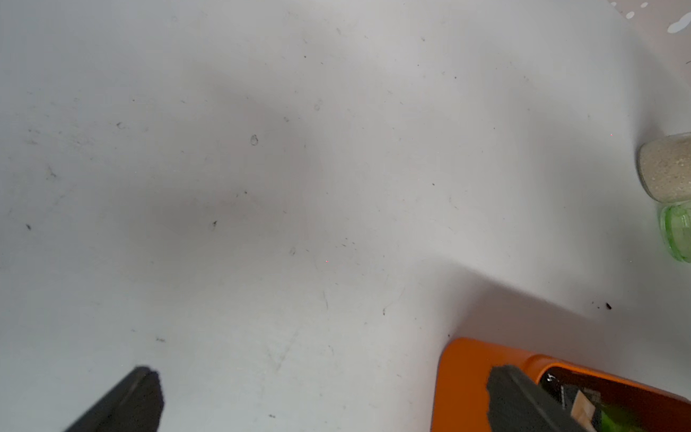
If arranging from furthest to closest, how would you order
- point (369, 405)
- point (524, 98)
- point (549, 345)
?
point (524, 98) → point (549, 345) → point (369, 405)

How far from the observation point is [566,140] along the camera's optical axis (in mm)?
334

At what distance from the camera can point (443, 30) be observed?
10.88 inches

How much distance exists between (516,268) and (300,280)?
0.563 feet

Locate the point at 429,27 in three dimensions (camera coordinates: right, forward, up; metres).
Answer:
(0.065, 0.269, 0.138)

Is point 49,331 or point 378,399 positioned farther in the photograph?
point 378,399

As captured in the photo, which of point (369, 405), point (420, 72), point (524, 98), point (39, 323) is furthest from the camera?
point (524, 98)

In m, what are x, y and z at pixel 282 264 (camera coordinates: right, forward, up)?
(-0.034, 0.191, -0.023)

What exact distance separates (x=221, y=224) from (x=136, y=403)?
0.100 metres

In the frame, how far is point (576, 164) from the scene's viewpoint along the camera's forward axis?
336 mm

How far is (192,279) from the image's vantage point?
0.554 ft

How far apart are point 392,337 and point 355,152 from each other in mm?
105

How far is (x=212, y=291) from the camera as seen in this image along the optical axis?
173 millimetres

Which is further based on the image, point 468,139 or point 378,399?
point 468,139

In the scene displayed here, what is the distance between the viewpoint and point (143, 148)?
0.539 feet

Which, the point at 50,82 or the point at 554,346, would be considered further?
the point at 554,346

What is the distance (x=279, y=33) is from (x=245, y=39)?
22 millimetres

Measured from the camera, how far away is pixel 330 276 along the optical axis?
0.203m

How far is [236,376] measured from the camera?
6.85 inches

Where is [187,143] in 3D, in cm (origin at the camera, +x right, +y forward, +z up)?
(-8.0, 17.4, 3.5)

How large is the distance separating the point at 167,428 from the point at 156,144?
119mm

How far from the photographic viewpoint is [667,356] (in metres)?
0.359

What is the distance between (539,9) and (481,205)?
219 millimetres
